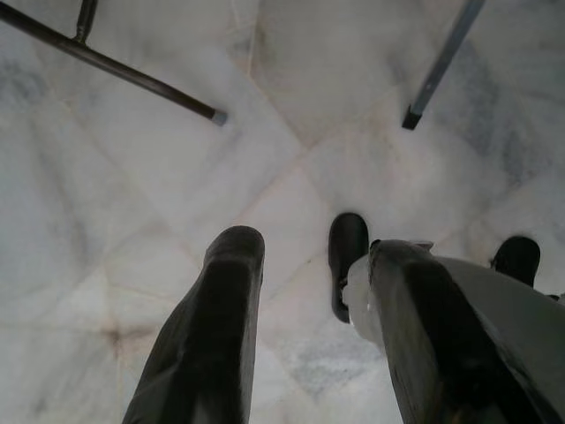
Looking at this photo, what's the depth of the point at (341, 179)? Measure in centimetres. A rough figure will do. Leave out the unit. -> 64
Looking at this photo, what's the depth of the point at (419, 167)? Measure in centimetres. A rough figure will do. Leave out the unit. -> 63
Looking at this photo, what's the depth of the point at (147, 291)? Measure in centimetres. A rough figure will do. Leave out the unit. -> 69
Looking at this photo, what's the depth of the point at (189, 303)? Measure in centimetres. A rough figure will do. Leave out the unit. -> 7
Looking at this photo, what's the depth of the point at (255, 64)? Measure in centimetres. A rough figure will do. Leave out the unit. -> 64
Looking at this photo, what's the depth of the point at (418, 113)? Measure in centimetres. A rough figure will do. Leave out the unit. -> 60
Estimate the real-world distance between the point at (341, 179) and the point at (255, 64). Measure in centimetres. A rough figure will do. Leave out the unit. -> 26
